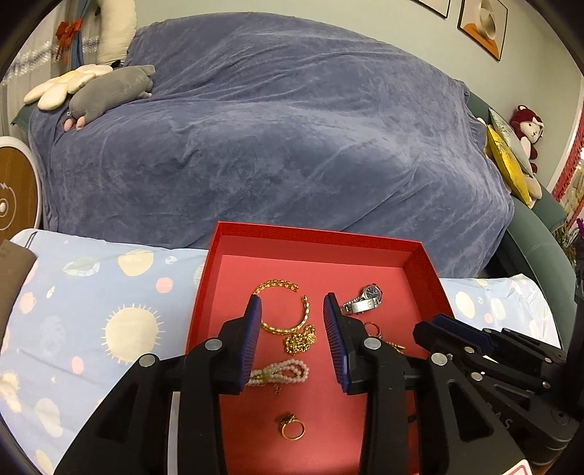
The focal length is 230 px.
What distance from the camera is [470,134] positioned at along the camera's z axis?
2.853ft

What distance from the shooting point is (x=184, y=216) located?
0.650 meters

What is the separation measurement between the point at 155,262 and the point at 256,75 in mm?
868

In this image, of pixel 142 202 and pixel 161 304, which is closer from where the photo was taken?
pixel 161 304

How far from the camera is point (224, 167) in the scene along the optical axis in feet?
1.877

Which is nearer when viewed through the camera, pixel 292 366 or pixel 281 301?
pixel 292 366

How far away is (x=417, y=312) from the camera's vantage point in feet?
0.763

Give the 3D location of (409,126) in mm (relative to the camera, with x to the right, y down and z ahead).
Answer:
(514, -529, 807)

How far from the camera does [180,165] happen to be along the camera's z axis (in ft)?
1.833

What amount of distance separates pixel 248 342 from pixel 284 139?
0.579 metres

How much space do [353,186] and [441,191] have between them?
34.0 cm

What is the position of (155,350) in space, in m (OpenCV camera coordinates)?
(-0.123, 0.093, 0.158)

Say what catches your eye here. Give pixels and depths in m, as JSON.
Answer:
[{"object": "red tray", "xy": [314, 234], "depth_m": 0.233}]

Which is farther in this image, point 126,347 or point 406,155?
point 406,155

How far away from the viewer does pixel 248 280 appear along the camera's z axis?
0.756 ft

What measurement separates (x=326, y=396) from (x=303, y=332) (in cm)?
6.5

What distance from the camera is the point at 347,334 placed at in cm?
8.5

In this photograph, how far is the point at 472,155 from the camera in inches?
31.61
